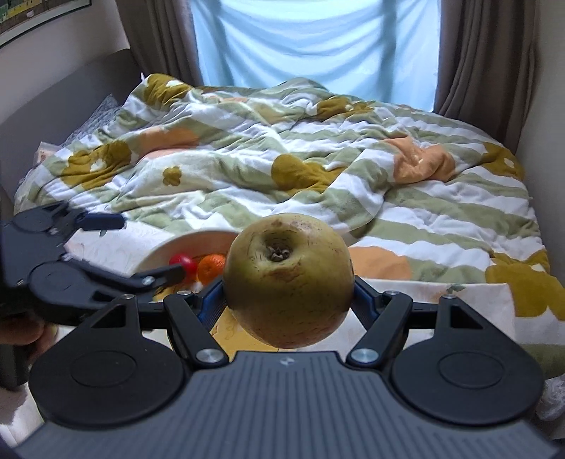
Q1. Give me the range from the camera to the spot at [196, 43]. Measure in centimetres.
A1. 115.1

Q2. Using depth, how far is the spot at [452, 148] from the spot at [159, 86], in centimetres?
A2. 112.3

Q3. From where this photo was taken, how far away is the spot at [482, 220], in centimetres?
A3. 50.5

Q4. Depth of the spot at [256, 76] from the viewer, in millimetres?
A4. 1326

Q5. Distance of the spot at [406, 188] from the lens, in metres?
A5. 0.626

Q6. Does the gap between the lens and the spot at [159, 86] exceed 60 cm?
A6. yes

